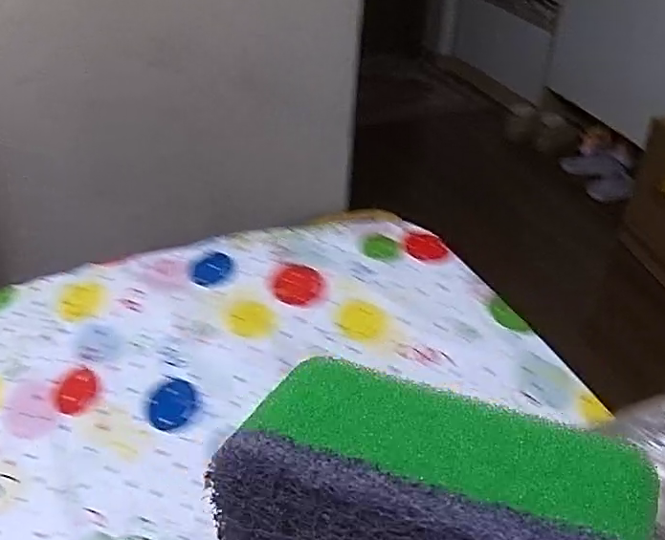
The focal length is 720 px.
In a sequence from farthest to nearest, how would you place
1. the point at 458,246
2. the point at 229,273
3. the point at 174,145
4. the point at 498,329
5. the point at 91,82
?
the point at 458,246, the point at 174,145, the point at 91,82, the point at 229,273, the point at 498,329

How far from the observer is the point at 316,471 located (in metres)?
0.091

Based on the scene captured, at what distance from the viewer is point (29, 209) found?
46.64 inches

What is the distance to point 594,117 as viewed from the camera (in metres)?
2.404

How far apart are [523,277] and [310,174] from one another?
0.711 meters

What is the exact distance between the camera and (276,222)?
1452mm

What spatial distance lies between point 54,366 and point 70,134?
777 mm

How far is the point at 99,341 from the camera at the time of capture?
50.2cm

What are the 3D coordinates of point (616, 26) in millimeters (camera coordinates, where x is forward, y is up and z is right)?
(2129, 839, 889)

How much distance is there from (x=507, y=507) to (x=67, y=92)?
1170mm

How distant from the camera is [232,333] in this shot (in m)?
0.509

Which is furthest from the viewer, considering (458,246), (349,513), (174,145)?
(458,246)

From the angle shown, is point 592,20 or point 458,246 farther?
point 592,20

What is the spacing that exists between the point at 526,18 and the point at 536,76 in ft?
0.769

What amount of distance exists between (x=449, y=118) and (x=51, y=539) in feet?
7.980

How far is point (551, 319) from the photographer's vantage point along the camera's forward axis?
5.553 ft

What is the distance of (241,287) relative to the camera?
554 mm

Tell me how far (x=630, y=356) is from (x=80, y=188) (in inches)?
49.37

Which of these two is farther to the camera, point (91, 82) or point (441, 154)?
point (441, 154)

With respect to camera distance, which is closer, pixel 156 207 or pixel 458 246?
pixel 156 207

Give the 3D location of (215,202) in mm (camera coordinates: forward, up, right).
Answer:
(1357, 134, -222)

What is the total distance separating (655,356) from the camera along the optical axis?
5.242 feet

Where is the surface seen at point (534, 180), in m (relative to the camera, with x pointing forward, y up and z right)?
(2.279, 0.310, 0.649)
